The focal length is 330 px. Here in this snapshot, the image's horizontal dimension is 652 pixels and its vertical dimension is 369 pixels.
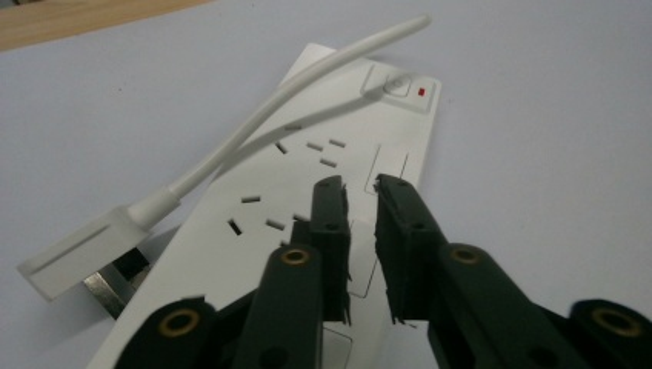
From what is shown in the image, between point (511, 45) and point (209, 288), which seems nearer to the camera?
point (209, 288)

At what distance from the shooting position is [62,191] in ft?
0.533

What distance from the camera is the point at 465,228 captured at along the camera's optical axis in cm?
16.8

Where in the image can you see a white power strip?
[308,208]

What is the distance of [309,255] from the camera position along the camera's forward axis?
0.234 ft

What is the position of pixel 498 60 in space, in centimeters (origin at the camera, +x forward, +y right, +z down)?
(24.9, 13.1, -9.3)

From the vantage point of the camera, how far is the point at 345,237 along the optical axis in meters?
0.077

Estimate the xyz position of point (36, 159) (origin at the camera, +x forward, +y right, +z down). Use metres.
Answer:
(0.172, -0.150, -0.013)

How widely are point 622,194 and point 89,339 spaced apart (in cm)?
27.1

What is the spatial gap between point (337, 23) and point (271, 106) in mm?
150

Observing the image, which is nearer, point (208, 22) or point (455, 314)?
point (455, 314)

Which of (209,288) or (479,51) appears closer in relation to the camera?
(209,288)

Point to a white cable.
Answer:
(254, 120)

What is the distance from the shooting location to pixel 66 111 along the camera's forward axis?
0.627ft

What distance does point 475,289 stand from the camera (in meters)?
0.061

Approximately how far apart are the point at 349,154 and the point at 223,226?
0.214 feet

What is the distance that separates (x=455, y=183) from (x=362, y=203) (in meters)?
0.069

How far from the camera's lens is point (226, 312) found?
0.215 ft

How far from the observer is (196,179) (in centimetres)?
13.8
